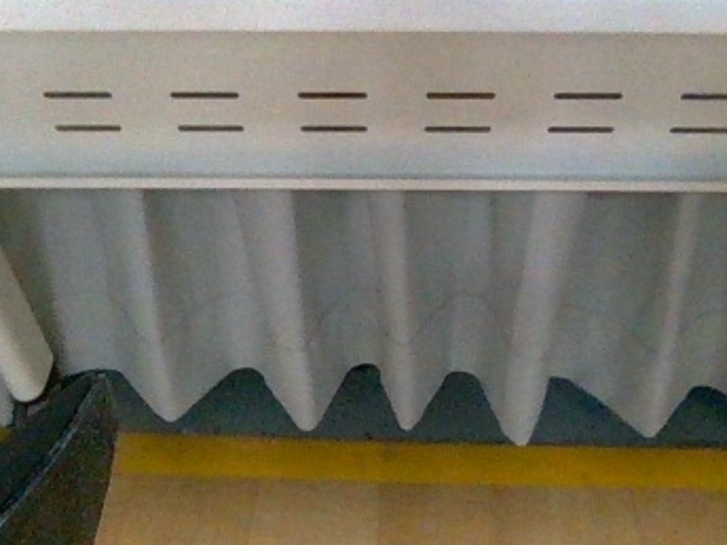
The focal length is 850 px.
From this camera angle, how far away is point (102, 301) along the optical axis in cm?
75.9

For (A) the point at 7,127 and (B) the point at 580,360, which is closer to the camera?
(A) the point at 7,127

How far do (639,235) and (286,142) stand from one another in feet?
1.075

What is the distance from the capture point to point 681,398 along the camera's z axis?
2.561 feet

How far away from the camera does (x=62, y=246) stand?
731 millimetres

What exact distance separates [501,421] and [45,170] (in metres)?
0.453

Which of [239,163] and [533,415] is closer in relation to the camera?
[239,163]

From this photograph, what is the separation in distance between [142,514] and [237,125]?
44.6 cm

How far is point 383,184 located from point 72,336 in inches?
13.99

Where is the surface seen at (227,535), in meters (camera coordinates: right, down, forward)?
(-0.127, 0.245, 0.809)

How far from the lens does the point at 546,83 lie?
21.30 inches

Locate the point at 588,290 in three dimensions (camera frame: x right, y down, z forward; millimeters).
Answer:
(199, 15, 751)

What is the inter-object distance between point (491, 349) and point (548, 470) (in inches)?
7.17

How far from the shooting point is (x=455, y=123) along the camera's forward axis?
0.568 m

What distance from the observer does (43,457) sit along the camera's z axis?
84mm

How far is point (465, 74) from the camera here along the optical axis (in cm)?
53.9

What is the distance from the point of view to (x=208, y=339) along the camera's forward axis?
2.586ft

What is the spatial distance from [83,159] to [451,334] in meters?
0.354

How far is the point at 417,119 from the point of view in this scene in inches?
22.36

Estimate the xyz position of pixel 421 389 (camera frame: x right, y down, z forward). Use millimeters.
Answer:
(52, 104, 768)
